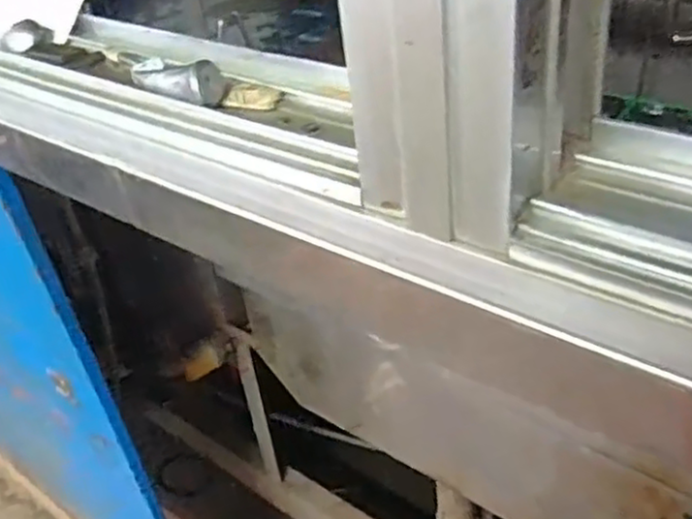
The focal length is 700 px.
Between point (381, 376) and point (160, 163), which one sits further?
point (381, 376)

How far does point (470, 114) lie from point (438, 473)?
0.825 m

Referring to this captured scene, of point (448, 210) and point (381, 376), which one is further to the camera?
point (381, 376)

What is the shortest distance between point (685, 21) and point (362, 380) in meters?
0.977

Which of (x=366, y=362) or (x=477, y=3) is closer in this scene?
(x=477, y=3)

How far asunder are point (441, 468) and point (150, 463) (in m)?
0.753

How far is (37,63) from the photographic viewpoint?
522mm

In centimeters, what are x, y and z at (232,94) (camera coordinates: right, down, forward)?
(-7.1, -10.4, 43.6)

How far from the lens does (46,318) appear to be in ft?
2.589

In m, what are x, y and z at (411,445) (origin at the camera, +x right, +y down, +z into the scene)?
(0.096, 0.275, 1.026)

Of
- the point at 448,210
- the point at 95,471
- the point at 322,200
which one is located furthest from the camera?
the point at 95,471

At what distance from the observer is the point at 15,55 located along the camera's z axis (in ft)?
1.751

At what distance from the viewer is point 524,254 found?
0.295 metres

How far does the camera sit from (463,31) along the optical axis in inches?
10.05

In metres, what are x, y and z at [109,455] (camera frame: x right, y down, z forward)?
(-0.316, 0.262, 0.928)

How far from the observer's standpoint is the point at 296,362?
1.127 m

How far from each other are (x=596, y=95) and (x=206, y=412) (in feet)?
4.324

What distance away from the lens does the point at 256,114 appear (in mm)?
422

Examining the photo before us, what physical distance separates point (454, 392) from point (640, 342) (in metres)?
0.700

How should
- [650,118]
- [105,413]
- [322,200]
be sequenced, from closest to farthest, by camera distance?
[322,200] → [105,413] → [650,118]

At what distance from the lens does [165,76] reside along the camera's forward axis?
0.438 metres

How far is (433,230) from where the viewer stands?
1.042ft

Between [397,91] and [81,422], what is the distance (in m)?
0.803
